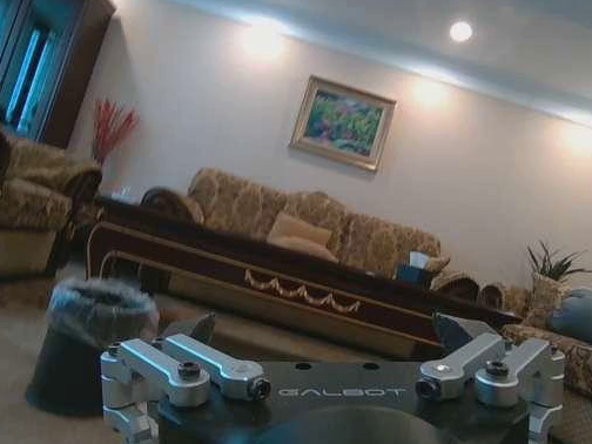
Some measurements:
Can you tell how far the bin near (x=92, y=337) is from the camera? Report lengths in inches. About 42.1 inches from the camera.
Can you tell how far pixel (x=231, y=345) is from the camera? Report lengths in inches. About 85.6 inches from the camera.
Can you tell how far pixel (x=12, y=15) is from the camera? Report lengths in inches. About 142.4 inches from the camera.
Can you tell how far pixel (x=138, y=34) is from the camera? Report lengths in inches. About 159.4 inches from the camera.
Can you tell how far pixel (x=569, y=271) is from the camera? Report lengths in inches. About 145.7 inches from the camera.
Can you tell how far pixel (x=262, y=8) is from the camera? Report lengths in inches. About 160.0 inches from the camera.
